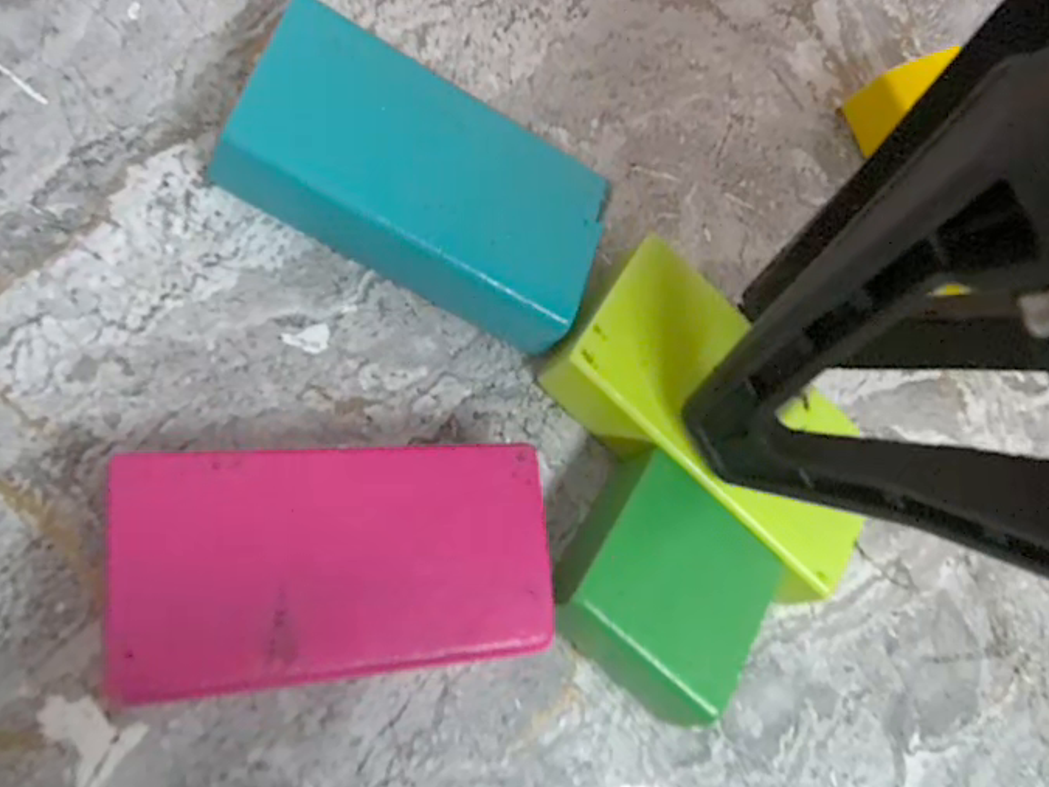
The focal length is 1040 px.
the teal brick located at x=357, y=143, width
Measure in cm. 3.0 cm
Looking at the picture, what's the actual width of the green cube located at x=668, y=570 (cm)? 3.2 cm
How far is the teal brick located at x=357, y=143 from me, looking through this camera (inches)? 6.2 in
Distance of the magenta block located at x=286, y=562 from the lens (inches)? 5.3 in
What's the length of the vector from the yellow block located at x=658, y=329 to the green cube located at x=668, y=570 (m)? 0.036 m
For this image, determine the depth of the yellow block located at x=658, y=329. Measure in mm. 171 mm
